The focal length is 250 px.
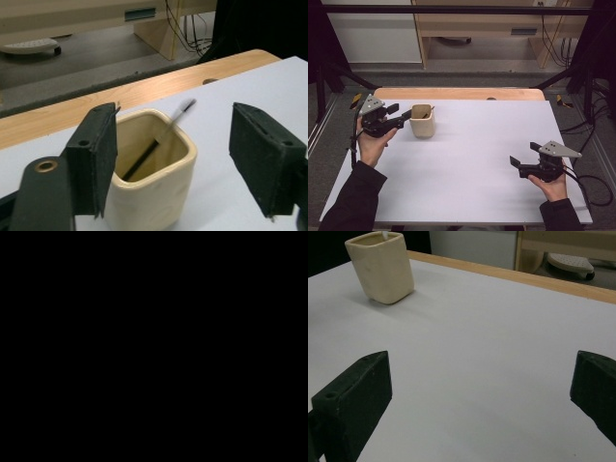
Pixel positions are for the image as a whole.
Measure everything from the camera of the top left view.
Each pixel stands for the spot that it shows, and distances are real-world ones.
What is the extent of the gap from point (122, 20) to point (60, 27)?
371 millimetres

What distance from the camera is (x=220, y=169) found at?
0.337 meters

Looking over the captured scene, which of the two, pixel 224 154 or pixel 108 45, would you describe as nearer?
pixel 224 154

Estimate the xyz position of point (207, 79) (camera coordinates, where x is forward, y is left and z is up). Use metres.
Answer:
(0.545, -0.119, 0.079)

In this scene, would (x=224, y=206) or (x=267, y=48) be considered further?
(x=267, y=48)

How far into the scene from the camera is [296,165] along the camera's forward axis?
0.071 meters

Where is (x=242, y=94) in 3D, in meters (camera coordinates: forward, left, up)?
(0.476, -0.171, 0.041)

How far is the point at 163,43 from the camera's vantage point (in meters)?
1.843

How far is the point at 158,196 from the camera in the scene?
208 mm

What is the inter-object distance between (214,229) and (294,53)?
4.271ft

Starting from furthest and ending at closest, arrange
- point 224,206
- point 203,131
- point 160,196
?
1. point 203,131
2. point 224,206
3. point 160,196

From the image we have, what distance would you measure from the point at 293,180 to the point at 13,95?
159.9 centimetres

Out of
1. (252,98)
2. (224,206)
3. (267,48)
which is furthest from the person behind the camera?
(267,48)

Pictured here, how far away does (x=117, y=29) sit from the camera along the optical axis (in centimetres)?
222.7

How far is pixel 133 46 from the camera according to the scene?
1.968 metres

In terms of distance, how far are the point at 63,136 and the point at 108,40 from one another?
181.6 cm

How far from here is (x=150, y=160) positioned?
292 millimetres

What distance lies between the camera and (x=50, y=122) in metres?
0.412

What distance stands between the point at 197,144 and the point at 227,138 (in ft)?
0.162

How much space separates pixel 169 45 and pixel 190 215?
5.362 feet

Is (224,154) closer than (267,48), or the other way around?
(224,154)

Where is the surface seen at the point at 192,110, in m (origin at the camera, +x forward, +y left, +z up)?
(0.429, -0.066, 0.009)

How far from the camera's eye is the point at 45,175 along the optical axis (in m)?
0.062
